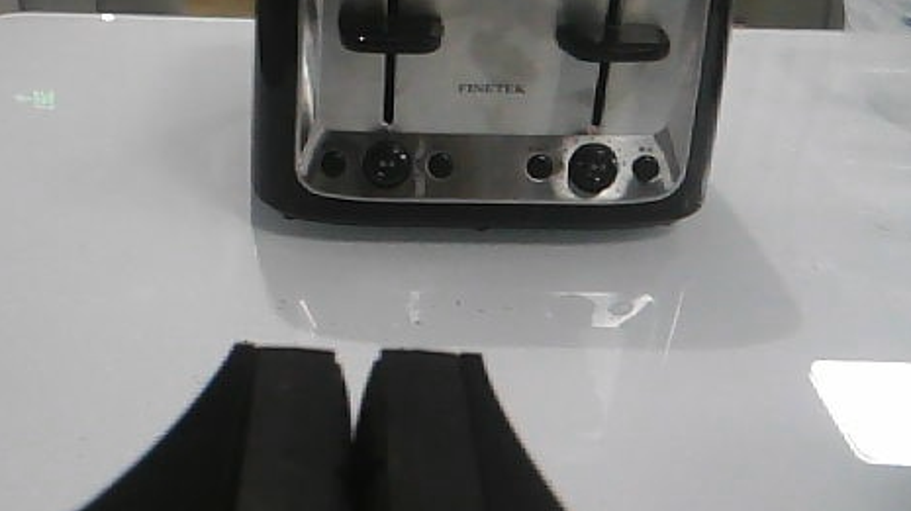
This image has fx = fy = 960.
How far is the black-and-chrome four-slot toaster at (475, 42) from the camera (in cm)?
50.9
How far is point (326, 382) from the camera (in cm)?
10.7
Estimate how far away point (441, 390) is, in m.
0.106
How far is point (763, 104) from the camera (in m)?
0.758
